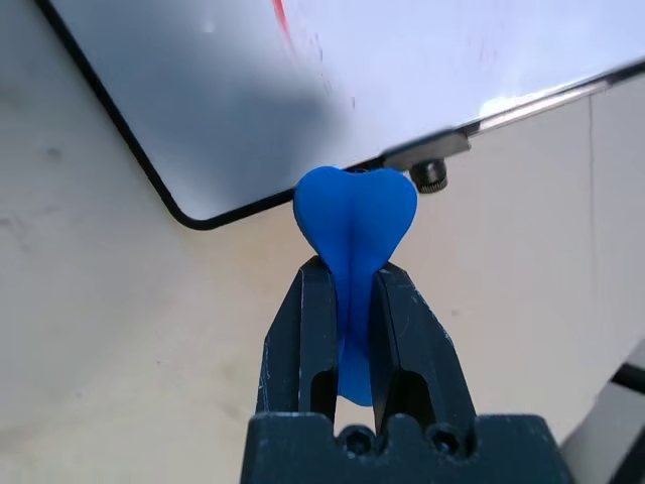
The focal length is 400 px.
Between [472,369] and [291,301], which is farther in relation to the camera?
[472,369]

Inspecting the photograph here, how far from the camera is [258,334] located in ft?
0.688

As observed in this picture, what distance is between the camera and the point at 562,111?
330 millimetres

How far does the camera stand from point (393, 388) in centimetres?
8.2

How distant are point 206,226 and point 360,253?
0.101 metres

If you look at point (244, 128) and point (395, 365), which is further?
point (244, 128)

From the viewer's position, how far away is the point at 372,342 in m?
0.105

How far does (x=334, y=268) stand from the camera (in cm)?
11.0

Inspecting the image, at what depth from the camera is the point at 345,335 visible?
0.114 m

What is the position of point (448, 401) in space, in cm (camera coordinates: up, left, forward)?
(-3.0, -2.5, 7.4)

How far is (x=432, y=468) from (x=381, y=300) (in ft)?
0.149

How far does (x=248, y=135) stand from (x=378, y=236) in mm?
89

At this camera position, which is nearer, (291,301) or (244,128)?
(291,301)

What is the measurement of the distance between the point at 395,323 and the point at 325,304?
0.056 ft

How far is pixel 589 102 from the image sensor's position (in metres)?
0.350

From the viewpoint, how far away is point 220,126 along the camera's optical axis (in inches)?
6.64

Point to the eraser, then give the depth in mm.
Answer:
[353,223], 109 mm

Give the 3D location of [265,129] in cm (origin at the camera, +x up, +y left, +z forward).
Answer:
(4.9, 2.2, 17.2)
